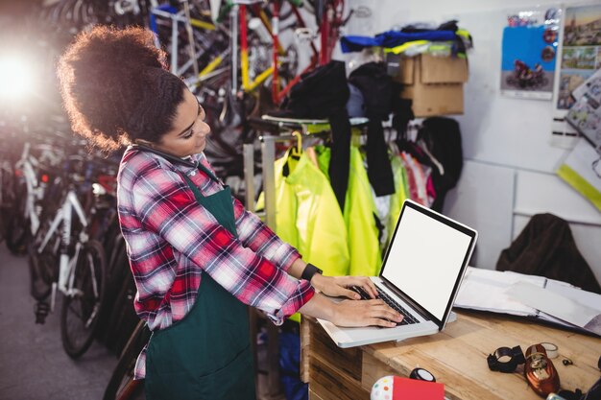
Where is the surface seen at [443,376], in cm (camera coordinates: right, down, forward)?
(32, 40, 120)

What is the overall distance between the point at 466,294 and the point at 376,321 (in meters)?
0.41

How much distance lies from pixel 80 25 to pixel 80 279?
3985 mm

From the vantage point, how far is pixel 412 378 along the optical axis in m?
1.12

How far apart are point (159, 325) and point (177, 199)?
362 mm

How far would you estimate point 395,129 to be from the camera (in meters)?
2.58

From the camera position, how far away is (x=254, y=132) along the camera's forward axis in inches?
149

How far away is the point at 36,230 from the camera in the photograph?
4062 mm

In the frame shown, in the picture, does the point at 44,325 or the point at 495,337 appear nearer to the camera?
the point at 495,337

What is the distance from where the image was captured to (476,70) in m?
2.78

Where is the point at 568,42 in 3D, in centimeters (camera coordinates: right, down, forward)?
(120, -70, 235)

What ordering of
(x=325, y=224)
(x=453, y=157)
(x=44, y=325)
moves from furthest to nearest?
(x=44, y=325) > (x=453, y=157) > (x=325, y=224)

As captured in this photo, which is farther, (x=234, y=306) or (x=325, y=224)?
(x=325, y=224)

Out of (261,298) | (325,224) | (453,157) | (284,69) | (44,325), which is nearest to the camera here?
(261,298)

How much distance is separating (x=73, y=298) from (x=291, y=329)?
4.57 feet

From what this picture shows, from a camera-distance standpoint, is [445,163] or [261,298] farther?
[445,163]

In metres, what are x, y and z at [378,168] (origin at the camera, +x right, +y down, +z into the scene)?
(0.35, -0.14, 2.34)

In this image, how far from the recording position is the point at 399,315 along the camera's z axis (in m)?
1.38

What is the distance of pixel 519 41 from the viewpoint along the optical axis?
8.32ft

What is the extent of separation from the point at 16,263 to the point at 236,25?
9.35 feet

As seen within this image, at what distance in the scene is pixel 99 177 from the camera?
3236mm

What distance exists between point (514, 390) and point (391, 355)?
0.93 ft

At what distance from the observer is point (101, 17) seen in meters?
5.51
